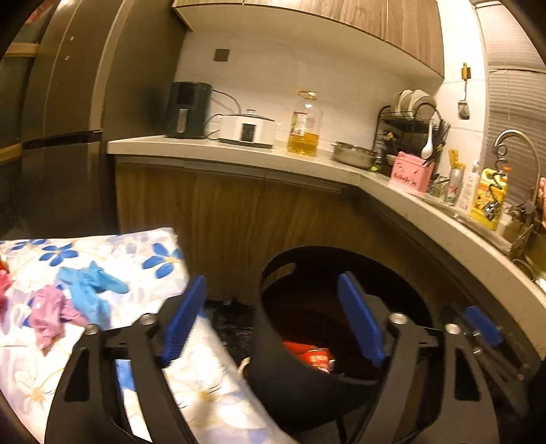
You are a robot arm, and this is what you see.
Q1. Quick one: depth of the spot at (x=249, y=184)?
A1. 71.5 centimetres

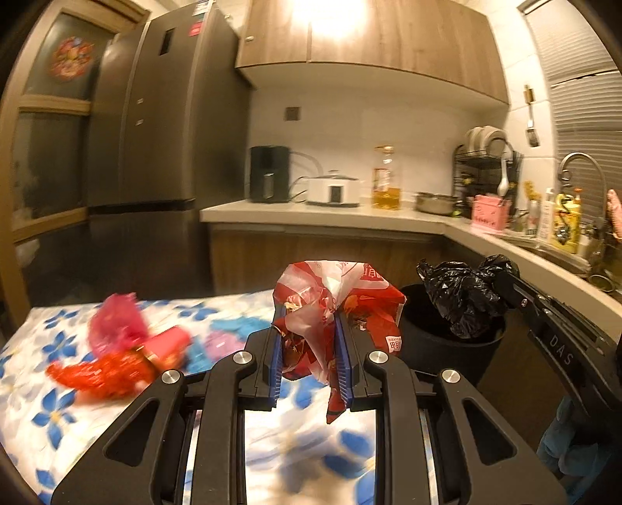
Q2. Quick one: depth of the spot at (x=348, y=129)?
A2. 126.7 centimetres

